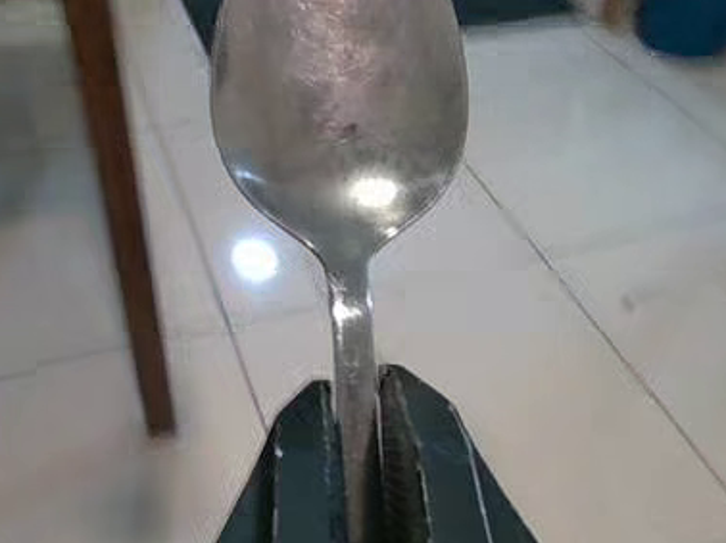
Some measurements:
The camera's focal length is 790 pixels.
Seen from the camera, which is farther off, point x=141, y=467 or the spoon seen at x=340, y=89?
Point x=141, y=467.
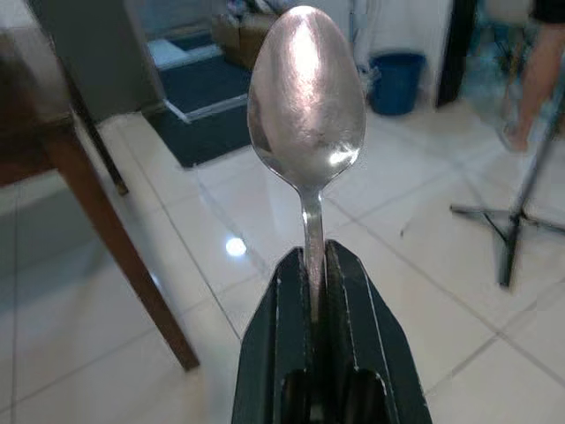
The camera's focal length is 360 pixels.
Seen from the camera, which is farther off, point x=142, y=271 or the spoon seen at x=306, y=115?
Point x=142, y=271.
